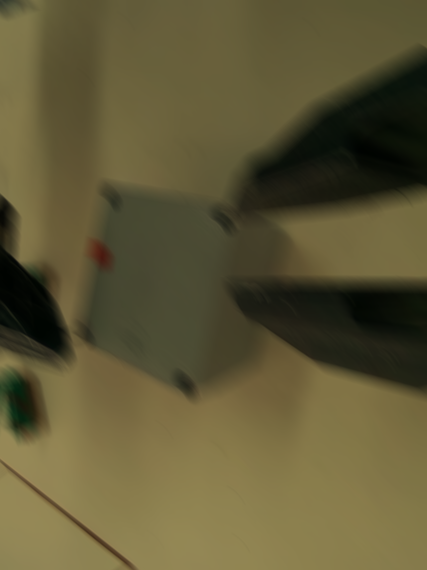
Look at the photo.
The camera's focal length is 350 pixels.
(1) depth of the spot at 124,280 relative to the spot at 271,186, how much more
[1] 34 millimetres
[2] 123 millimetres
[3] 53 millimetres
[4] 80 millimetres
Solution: [4]
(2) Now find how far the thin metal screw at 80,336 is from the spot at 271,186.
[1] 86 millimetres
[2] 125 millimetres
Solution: [2]
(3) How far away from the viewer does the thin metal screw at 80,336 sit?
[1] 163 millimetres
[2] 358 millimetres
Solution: [1]
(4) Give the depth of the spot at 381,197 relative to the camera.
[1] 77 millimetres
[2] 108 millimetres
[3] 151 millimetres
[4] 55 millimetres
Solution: [1]
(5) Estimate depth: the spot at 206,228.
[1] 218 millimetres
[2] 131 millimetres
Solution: [2]
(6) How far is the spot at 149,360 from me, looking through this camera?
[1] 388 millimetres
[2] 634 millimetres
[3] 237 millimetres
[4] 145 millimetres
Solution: [4]
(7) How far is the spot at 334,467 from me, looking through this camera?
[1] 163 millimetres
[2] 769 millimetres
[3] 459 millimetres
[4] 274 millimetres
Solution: [1]
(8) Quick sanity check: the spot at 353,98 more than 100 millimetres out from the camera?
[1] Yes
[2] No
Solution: [2]
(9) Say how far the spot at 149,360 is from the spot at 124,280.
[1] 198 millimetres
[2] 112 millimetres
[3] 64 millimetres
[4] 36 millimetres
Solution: [4]
